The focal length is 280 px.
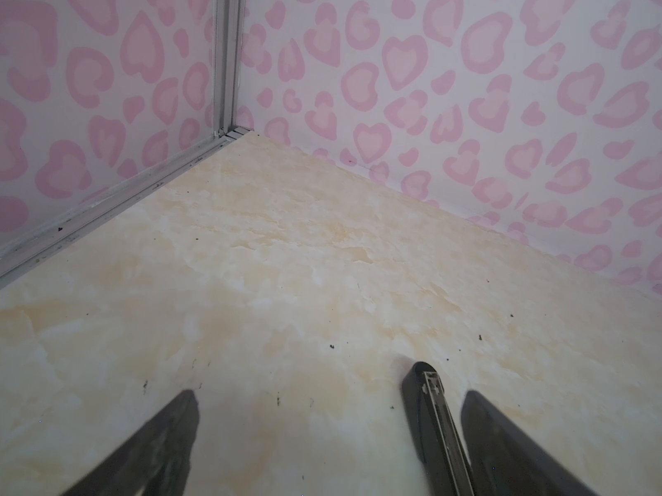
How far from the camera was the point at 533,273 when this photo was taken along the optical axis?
0.471 meters

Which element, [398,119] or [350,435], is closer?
[350,435]

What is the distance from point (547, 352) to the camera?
34.4 centimetres

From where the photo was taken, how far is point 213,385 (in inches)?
8.25

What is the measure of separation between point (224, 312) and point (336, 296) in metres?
0.118

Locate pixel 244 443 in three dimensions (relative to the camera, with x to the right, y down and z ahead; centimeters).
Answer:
(-5.9, 12.6, 19.0)

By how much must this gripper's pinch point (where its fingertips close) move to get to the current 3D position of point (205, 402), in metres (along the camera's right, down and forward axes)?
(-0.089, 0.054, 0.106)

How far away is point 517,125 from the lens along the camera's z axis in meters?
0.475

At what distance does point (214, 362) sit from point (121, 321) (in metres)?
0.082

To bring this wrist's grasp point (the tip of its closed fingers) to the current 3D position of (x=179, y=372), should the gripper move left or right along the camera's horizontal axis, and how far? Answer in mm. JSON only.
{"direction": "left", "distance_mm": 112}

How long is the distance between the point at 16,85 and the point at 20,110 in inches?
0.83

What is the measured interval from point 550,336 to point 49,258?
0.558 m

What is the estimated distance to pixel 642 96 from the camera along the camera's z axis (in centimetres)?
42.3

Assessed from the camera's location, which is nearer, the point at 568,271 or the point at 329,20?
the point at 329,20

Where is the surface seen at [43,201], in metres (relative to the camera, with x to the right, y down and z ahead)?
(-0.323, -0.049, 0.306)

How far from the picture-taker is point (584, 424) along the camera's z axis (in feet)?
0.937

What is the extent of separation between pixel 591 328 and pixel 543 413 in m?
0.217

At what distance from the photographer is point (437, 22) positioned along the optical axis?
429mm

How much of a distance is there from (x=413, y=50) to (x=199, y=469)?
21.96 inches

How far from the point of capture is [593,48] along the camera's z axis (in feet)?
1.335

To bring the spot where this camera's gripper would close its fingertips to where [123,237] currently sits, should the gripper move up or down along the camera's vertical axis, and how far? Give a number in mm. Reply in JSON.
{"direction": "up", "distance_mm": 61}

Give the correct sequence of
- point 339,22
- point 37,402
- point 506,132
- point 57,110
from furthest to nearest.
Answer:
point 506,132 > point 339,22 > point 57,110 > point 37,402

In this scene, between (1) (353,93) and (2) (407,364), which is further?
(1) (353,93)

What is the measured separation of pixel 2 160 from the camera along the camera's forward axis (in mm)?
259

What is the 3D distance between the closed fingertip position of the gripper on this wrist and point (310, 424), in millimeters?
138

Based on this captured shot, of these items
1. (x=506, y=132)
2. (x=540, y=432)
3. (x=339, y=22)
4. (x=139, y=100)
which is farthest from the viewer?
(x=506, y=132)

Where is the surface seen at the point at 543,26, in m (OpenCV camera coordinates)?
(0.308, -0.299, 0.406)
